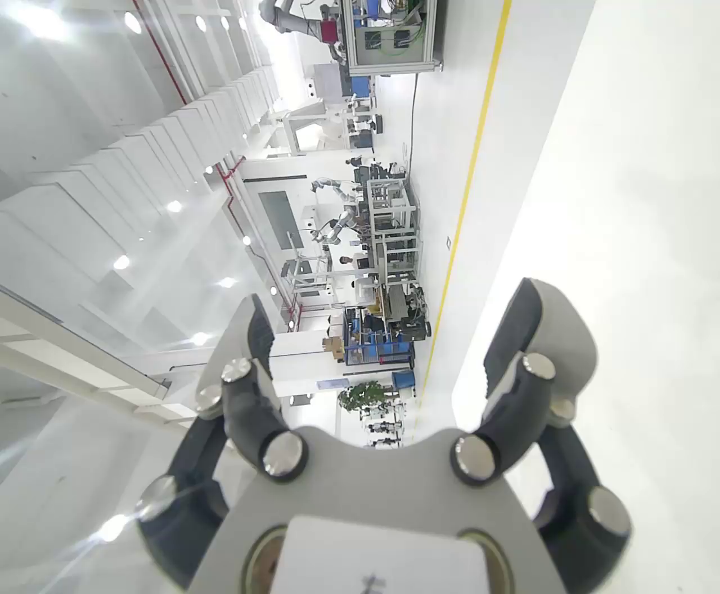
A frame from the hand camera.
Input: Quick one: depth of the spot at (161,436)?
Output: About 465.8 cm from the camera.
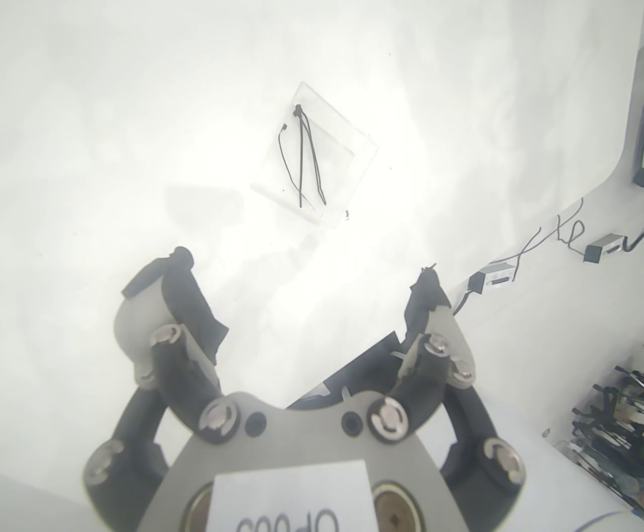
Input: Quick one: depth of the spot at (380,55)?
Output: About 23.7 cm from the camera.
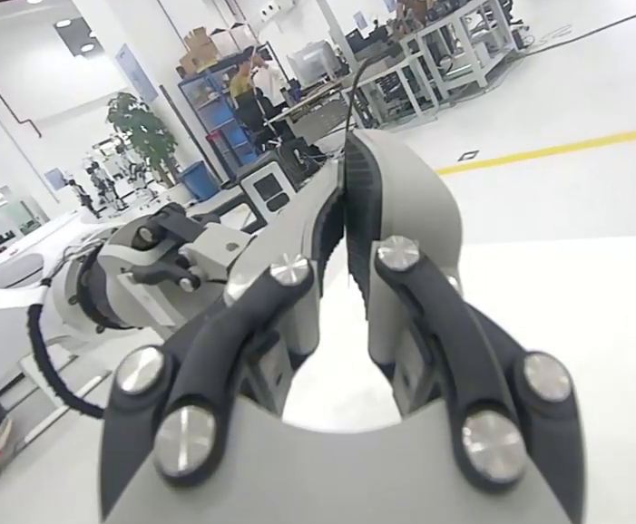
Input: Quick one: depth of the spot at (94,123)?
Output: About 642.9 cm from the camera.
